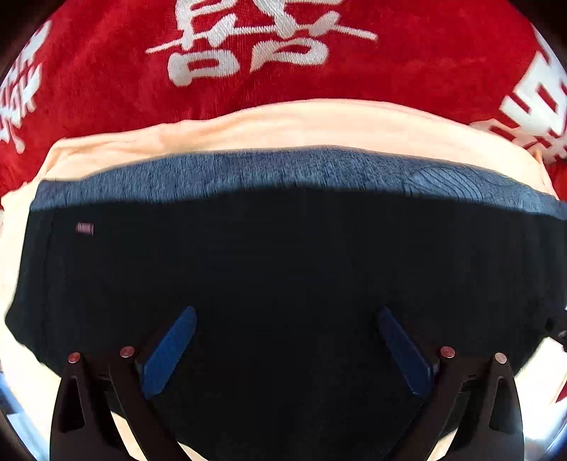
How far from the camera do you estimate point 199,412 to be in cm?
9.2

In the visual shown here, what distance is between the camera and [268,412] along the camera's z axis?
0.089m

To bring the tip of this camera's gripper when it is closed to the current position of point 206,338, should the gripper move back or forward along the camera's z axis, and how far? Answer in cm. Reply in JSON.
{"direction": "back", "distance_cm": 2.2}

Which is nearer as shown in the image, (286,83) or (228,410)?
(228,410)

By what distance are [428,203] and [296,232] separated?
0.315 feet

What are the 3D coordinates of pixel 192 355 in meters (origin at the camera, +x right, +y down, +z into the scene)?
(-0.053, 0.066, 0.105)

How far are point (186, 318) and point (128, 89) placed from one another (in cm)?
21.3

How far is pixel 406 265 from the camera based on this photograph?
0.114 metres

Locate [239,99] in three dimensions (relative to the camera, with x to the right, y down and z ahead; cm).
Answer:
(-3.9, -12.2, 15.5)

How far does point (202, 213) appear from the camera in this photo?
0.132 meters

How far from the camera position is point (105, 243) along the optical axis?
13.1 centimetres

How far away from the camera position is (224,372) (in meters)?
0.100

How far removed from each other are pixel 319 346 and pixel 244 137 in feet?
0.528

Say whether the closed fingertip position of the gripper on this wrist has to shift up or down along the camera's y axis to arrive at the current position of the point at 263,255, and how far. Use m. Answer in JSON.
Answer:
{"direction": "up", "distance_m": 0.026}

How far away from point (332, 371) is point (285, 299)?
0.155ft

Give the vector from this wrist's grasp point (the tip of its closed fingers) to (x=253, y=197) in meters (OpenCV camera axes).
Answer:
(-0.019, -0.062, 0.001)

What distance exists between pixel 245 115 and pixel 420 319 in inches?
7.85

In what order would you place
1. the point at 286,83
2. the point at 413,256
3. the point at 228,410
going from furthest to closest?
1. the point at 286,83
2. the point at 413,256
3. the point at 228,410

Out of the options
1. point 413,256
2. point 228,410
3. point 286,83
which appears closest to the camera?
point 228,410

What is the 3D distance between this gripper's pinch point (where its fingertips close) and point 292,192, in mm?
65

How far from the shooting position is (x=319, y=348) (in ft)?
0.336

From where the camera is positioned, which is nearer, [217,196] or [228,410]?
[228,410]

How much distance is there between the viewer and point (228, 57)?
114 millimetres

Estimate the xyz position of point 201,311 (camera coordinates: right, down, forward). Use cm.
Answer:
(-4.8, 4.1, 11.5)

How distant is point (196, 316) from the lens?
11.3 cm

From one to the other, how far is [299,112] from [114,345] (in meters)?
0.232
